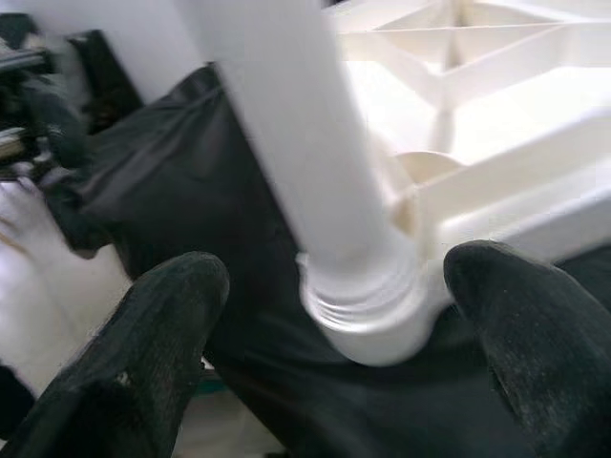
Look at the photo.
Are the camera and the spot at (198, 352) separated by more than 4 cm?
Yes
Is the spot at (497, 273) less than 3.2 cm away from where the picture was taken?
No
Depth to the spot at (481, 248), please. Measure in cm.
Approximately 8.9 cm
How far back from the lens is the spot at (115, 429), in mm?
Approximately 59 mm
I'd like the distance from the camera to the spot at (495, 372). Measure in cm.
Approximately 8.5 cm
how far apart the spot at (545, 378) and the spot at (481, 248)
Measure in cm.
Approximately 3.2 cm
